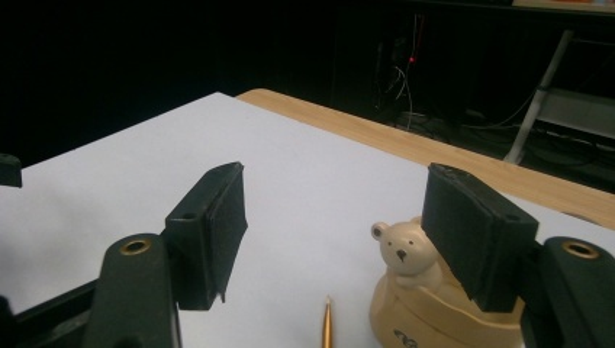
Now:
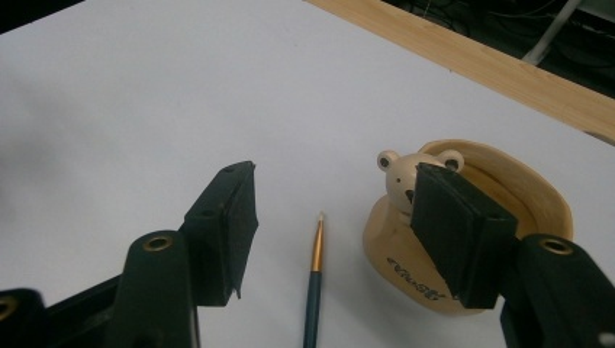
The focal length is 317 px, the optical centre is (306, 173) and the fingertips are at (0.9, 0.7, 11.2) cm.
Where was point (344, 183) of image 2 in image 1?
[346, 269]
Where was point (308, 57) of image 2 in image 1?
[307, 164]
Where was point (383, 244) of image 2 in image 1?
[388, 316]
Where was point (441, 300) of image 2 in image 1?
out of view
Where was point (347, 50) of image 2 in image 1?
[340, 157]
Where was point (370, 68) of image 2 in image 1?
[361, 170]
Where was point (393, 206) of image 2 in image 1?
[391, 271]
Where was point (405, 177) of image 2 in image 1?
[395, 240]
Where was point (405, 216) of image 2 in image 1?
[403, 278]
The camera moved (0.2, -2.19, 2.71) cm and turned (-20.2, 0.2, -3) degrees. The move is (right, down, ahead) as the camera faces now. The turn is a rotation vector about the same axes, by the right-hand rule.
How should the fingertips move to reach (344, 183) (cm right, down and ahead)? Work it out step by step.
Match in image 1: (346, 269)
Lens distortion: small
With the camera's turn undone = (346, 269) rotated by (20.2, -0.2, 3) degrees = (341, 156)
Disparity in y = 156 − 183 = -27 px
Pixels from centre = 156 − 173 = -17 px
Depth = (focal length × move down − pixels from centre × move ahead) / disparity = (317 × (-2.19) − (-17) × 2.71) / (-27) = (-694.23 − (-46.07)) / (-27) = -648.16 / (-27) = 24.0 cm
Right of the camera = (x − centre x) × depth / focal length = (344 − 306) × 24.0 / 317 = 2.9 cm
Down from the camera = (y − centre y) × depth / focal length = (183 − 173) × 24.0 / 317 = 0.8 cm
Offset = (right, down, depth) − fingertips = (2.9, 0.8, 24.0) − (0.9, 0.7, 11.2) = (2.0, 0.1, 12.8) cm
Between the fingers? no
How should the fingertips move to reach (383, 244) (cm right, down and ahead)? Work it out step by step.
Match in image 1: (388, 316)
Lens distortion: small
With the camera's turn undone = (388, 316) rotated by (20.2, -0.2, 3) degrees = (376, 199)
Disparity in y = 199 − 244 = -45 px
Pixels from centre = 199 − 173 = 26 px
Depth = (focal length × move down − pixels from centre × move ahead) / disparity = (317 × (-2.19) − 26 × 2.71) / (-45) = (-694.23 − 70.46) / (-45) = -764.69 / (-45) = 17.0 cm
Right of the camera = (x − centre x) × depth / focal length = (383 − 306) × 17.0 / 317 = 4.1 cm
Down from the camera = (y − centre y) × depth / focal length = (244 − 173) × 17.0 / 317 = 3.8 cm
Offset = (right, down, depth) − fingertips = (4.1, 3.8, 17.0) − (0.9, 0.7, 11.2) = (3.2, 3.1, 5.8) cm
Between the fingers? no
